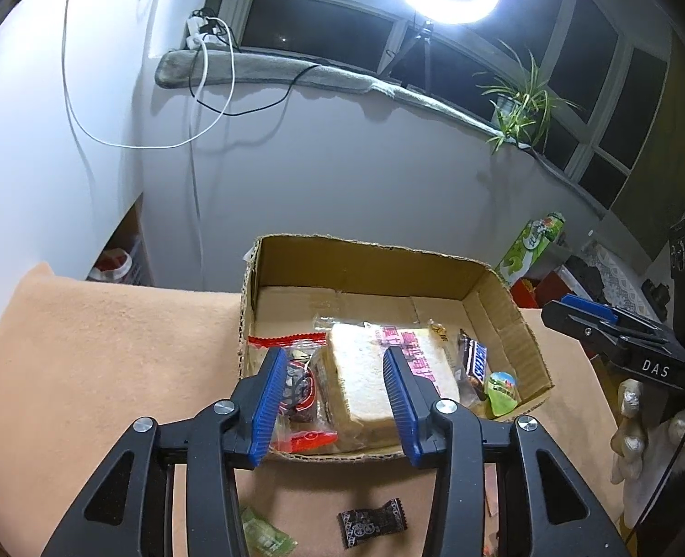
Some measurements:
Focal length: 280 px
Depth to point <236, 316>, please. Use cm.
Point <236, 316> sits about 23.2 cm away.
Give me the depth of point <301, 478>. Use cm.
Looks like 15.5 cm.
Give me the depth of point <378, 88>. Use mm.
Estimated at 448 mm.
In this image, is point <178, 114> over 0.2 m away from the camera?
Yes.
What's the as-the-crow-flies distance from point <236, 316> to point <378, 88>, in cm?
Straight line: 48.2 cm.
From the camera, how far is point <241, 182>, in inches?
The camera is 22.2 in from point <241, 182>.
